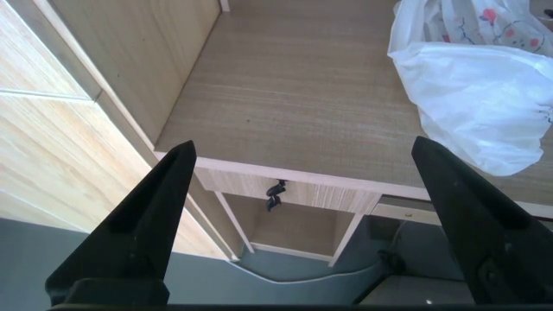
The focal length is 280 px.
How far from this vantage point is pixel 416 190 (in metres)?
0.323

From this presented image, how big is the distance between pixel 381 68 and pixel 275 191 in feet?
0.808

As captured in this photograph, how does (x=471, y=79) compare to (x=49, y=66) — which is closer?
(x=49, y=66)

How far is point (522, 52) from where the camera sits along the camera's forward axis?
0.872 ft

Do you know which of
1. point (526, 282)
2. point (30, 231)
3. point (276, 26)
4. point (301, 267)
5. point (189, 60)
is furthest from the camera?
point (30, 231)

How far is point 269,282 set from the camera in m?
0.895

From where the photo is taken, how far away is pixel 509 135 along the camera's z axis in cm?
28.5

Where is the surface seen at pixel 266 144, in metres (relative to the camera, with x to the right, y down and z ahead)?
(-0.011, -0.021, 0.361)

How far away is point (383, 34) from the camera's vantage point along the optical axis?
18.57 inches

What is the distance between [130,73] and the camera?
0.304 m

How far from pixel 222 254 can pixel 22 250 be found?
31.39 inches

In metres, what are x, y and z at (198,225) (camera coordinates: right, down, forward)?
(-0.156, 0.129, 0.575)

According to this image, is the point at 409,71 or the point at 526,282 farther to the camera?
the point at 409,71

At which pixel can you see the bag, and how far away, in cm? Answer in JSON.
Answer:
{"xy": [485, 81], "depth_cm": 27.3}

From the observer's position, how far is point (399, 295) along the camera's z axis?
0.853 metres

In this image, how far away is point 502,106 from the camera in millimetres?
276

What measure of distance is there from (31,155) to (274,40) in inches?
15.96

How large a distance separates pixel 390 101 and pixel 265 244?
0.592 metres
